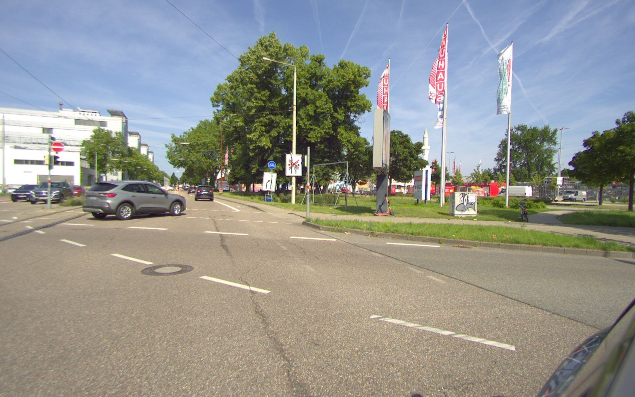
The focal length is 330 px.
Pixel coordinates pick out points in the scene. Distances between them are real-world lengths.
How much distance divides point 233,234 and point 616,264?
9647 mm

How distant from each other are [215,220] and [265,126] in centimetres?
2960

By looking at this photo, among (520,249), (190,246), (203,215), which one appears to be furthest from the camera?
(203,215)

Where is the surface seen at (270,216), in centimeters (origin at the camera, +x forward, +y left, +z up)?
(1737, 228, -110)

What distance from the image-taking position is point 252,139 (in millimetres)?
43336

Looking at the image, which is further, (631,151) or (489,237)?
(631,151)

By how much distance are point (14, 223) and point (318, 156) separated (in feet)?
115

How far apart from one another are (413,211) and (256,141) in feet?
93.2

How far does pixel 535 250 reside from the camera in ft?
29.6

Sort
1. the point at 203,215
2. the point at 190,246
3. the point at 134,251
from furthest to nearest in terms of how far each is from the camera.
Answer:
the point at 203,215 → the point at 190,246 → the point at 134,251

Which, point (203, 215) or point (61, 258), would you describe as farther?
point (203, 215)

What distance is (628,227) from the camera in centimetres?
1418

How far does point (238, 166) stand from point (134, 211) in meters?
34.8

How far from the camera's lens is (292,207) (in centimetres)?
2155

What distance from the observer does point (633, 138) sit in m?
21.7

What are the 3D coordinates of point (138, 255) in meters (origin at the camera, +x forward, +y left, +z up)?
(6.93, 3.69, -1.24)

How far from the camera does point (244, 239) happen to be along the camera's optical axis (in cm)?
939

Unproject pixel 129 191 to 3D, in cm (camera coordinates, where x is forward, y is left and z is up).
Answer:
(1403, 785, 13)

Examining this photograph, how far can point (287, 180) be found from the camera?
4723 cm

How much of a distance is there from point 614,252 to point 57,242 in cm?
1423

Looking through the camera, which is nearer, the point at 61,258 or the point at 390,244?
the point at 61,258

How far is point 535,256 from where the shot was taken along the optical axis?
7913 millimetres

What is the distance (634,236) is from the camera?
1154 centimetres
